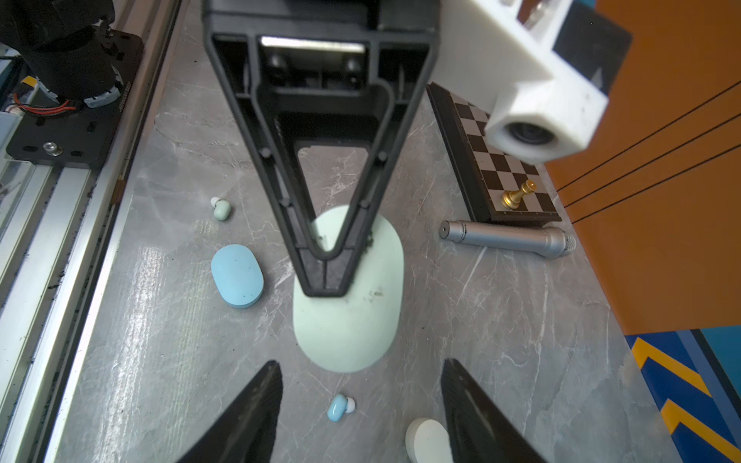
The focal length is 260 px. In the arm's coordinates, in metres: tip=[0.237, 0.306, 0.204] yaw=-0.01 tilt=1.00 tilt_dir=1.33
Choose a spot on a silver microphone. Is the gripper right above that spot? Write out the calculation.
Silver microphone: at (549, 242)
Where the gripper would land: (359, 371)
Error right in the picture ≈ 0.365 m
Error up in the picture ≈ 0.166 m
Picture right, in the arm's axes = (cos(yaw), sin(yaw)) = (cos(-0.01), sin(-0.01)) = (1.000, -0.010)
Picture up, in the arm's axes = (-sin(yaw), cos(yaw)) = (0.010, 1.000)
Move = error right × picture right + error up × picture up = 0.365 × (1.000, -0.010) + 0.166 × (0.010, 1.000) = (0.367, 0.162) m
New position = tip + move = (0.237, 0.306) + (0.367, 0.162) = (0.604, 0.468) m
Distance to move = √(0.367² + 0.162²) = 0.401 m
Lined up (within 0.02 m)? 0.401 ≥ 0.02, so no
